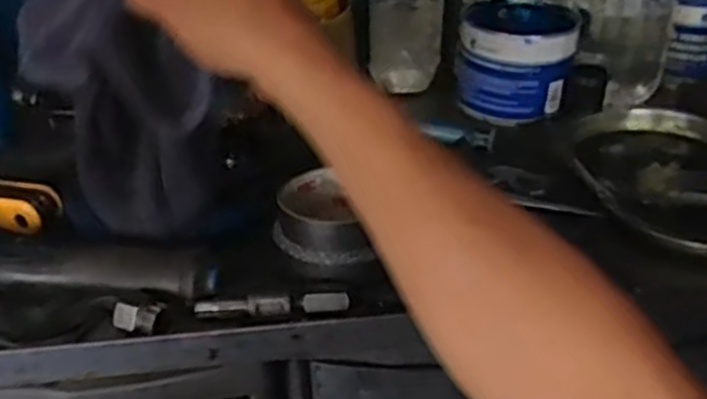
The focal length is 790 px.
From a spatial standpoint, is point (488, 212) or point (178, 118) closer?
point (488, 212)

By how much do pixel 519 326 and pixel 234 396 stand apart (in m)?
0.222

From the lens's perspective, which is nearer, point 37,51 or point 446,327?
point 446,327

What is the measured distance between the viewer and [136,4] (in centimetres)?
42.9

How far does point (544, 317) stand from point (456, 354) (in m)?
0.052

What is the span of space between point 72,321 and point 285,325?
153mm

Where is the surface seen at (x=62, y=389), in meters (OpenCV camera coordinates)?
(-0.178, 0.116, 0.472)

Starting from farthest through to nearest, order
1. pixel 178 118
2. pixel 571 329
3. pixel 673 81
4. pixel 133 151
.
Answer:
pixel 673 81, pixel 133 151, pixel 178 118, pixel 571 329

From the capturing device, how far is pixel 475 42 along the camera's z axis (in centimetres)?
71.0

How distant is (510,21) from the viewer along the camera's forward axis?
0.767 meters

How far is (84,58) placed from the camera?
455 mm

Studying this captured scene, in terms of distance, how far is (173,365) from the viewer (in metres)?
0.469

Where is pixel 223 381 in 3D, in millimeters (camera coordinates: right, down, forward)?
(-83, 116, 499)

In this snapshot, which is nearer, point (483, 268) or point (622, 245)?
point (483, 268)

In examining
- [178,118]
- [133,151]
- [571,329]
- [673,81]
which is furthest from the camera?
[673,81]

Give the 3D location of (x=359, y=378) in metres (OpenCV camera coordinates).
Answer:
(0.003, 0.121, 0.537)

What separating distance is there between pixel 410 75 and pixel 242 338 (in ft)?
1.307

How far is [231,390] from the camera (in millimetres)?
507

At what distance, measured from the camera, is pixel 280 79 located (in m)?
0.407

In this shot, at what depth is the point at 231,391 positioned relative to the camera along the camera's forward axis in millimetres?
507

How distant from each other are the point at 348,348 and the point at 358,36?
380 millimetres

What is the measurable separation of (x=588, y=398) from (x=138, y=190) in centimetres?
31.3

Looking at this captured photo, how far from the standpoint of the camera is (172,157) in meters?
0.518
